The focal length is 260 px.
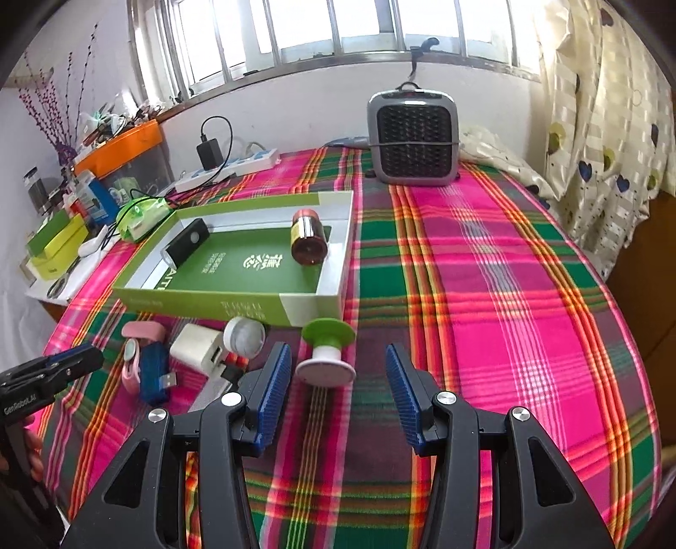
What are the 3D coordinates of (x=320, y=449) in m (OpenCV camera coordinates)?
(-0.008, 0.091, 0.121)

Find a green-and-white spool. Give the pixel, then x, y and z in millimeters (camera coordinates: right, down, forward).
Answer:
[325, 351], at (-5, 35, 131)

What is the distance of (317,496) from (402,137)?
1.142ft

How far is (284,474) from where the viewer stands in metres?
0.11

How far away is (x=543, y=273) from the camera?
18.0cm

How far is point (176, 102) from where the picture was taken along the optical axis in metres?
0.49

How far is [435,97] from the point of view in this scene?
23.4 centimetres

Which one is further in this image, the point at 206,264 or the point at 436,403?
the point at 206,264

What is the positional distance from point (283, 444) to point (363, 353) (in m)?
0.08

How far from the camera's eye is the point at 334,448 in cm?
12.1

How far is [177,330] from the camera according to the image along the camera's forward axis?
19.9 centimetres

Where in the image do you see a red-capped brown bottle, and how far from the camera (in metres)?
(309, 241), 0.210 metres

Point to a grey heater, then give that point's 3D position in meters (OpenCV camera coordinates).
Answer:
(412,139), at (0.093, -0.175, 0.274)

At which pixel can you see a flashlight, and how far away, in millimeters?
[186,247], 257 millimeters

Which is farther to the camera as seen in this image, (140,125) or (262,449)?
(140,125)

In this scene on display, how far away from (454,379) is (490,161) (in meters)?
0.40

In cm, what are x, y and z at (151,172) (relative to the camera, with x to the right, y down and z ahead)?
(-50.6, -30.4, 52.9)

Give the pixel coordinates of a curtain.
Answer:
(609, 127)

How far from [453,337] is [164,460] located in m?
0.17

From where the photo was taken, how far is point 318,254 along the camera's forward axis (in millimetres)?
220

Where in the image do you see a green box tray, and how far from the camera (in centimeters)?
(313, 306), 16.5 centimeters

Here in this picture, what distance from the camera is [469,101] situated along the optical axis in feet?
1.34
